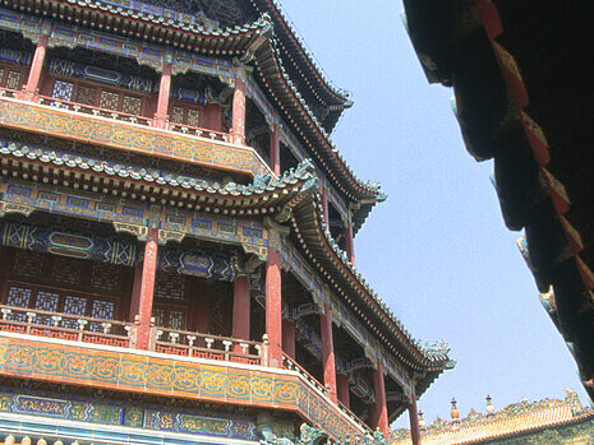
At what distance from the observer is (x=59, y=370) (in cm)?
1094

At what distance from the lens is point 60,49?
1594 centimetres

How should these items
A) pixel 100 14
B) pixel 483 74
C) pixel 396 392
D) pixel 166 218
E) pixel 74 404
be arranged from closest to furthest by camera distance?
pixel 483 74 < pixel 74 404 < pixel 166 218 < pixel 100 14 < pixel 396 392

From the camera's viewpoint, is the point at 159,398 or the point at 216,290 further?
the point at 216,290

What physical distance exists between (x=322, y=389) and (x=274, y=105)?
266 inches

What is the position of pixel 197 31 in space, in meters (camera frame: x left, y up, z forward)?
(1.88, 3.62, 15.86)

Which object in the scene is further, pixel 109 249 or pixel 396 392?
pixel 396 392

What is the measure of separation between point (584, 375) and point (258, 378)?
27.0 ft

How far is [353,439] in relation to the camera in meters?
12.0

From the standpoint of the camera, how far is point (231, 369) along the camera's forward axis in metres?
11.6

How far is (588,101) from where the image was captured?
2.13m

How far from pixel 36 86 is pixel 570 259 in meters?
13.3

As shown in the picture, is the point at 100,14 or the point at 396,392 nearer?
the point at 100,14

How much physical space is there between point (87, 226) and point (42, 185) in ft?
3.10

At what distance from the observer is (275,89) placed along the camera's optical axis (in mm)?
17022

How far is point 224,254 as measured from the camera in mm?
13693

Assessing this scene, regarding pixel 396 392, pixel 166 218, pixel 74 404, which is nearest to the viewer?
pixel 74 404

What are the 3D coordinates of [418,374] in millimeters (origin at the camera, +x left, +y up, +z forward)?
(-2754, -3453, 18239)

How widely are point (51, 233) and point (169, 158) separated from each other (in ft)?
7.79

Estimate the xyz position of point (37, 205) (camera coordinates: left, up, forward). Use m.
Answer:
(3.92, 0.23, 12.61)

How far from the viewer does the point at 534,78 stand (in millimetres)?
2035

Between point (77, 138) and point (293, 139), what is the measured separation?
17.5ft

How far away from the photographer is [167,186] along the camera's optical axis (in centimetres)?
1275
